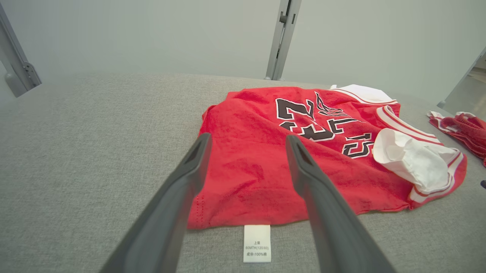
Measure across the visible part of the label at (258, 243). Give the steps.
Real span ≈ 2.6 cm
Edges: (243, 243), (270, 243)
Span in pixels = 270 - 243 = 27 px
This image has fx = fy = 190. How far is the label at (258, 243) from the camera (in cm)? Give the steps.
Depth = focal length * real span / span in pixels = 190 * 2.6 / 27 = 18.3 cm
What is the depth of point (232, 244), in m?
0.171
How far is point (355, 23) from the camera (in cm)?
73.5
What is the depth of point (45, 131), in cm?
23.9
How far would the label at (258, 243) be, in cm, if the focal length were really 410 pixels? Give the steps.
Depth = focal length * real span / span in pixels = 410 * 2.6 / 27 = 39.5 cm
